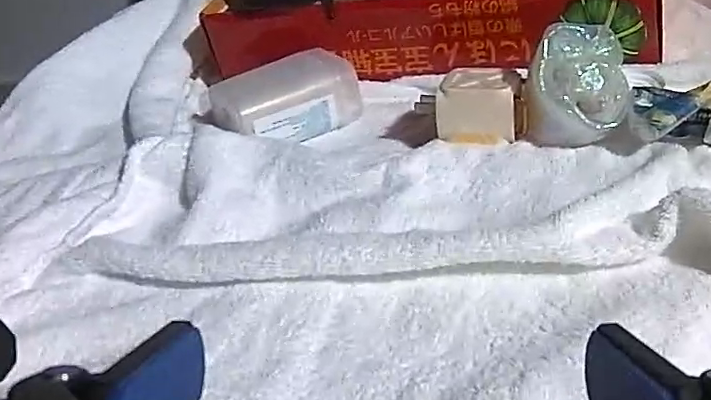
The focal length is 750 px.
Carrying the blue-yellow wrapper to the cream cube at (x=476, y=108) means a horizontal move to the left in the frame.
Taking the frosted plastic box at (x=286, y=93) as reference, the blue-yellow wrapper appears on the right side in the photo.
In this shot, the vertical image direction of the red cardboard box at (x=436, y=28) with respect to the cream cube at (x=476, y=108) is up.
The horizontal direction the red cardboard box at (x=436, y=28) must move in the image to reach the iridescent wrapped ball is right.
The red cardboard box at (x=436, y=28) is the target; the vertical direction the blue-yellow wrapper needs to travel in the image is up.
